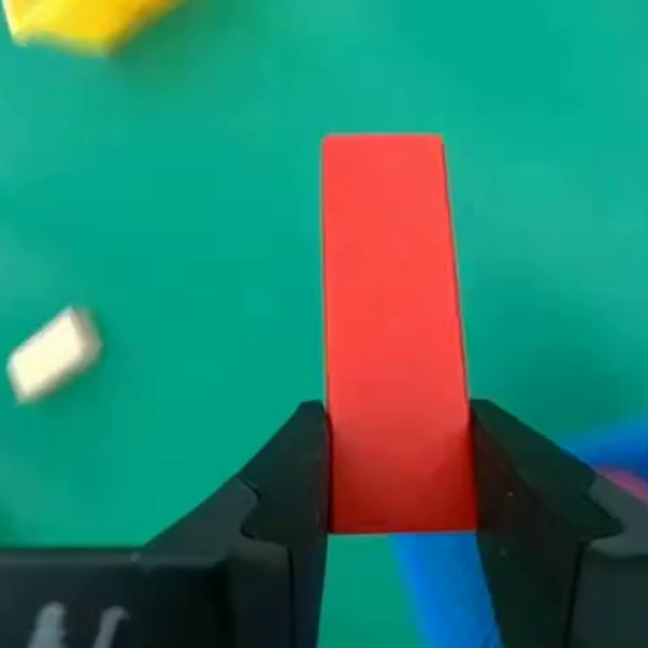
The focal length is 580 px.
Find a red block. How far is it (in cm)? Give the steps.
Pixel: (395, 357)
Opposite edges: (387, 135), (404, 529)
Apparent span = sqrt((404 - 387)**2 + (529 - 135)**2) = 394 px
Actual span ~ 7.4 cm
Depth = focal length * actual span / apparent span = 580 * 7.4 / 394 = 10.9 cm
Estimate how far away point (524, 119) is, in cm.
26.9
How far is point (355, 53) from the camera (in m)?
0.305
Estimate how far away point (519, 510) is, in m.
0.072
